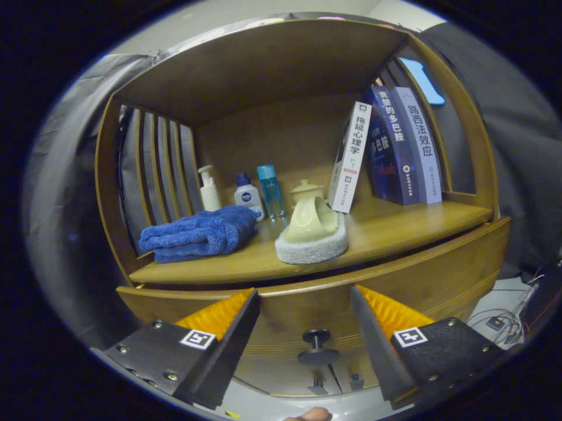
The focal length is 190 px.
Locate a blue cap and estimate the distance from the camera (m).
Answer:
(242, 179), 0.463 m

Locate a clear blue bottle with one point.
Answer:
(270, 190)

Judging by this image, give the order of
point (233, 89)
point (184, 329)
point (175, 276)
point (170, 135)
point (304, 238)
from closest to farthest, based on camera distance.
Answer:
1. point (184, 329)
2. point (304, 238)
3. point (175, 276)
4. point (233, 89)
5. point (170, 135)

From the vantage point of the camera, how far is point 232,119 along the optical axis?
1.657 feet

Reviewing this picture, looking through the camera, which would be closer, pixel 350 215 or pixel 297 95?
pixel 350 215

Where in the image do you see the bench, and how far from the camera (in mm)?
[397, 225], 205 mm

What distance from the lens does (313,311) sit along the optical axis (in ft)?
0.45

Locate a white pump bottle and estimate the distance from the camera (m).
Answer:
(209, 189), 0.462 m

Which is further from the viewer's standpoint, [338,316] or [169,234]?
[169,234]

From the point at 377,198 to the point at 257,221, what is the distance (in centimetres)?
29.7

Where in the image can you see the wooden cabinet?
[105, 175]

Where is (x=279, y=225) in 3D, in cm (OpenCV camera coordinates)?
(-0.3, 3.4, 36.6)

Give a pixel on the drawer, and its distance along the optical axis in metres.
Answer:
[445, 275], 0.122 metres

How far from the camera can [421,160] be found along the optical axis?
241mm

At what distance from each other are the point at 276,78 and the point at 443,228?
46.2 cm

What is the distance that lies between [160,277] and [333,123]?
558 millimetres

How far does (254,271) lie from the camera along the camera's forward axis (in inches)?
7.05

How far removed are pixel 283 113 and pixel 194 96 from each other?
0.26m

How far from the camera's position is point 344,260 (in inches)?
6.45

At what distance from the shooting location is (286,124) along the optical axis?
19.31 inches

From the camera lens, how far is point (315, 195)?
0.40 meters

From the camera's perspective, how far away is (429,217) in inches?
7.70

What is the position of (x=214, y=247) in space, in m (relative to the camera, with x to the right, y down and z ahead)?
(-0.087, 0.053, 0.235)
